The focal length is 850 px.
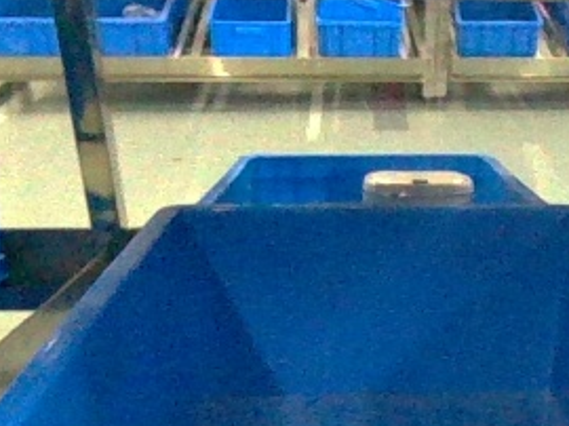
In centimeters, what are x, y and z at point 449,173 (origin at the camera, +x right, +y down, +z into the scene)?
(20.3, -4.8, 103.1)

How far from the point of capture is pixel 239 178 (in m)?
1.040

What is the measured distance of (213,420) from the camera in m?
0.701

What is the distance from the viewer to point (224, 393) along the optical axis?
736 millimetres

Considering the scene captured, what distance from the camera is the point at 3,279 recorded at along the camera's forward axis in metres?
1.183

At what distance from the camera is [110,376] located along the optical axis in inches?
18.80

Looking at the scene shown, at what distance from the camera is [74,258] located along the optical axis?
117.8cm

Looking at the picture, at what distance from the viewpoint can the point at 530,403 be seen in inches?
27.42

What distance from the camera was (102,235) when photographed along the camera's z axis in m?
1.150

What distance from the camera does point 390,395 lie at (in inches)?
28.65
